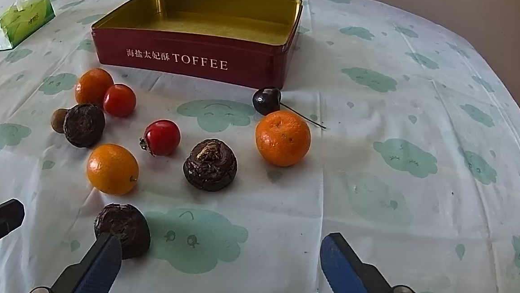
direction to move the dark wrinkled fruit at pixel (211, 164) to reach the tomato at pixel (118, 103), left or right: left
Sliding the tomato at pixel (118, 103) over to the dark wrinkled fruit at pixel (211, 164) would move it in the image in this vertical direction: down.
